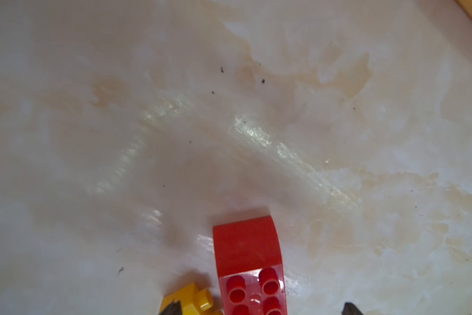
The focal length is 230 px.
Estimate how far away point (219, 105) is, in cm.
10.8
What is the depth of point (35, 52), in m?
0.09
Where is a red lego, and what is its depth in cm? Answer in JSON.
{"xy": [246, 245], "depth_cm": 11.3}
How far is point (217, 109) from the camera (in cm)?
10.8
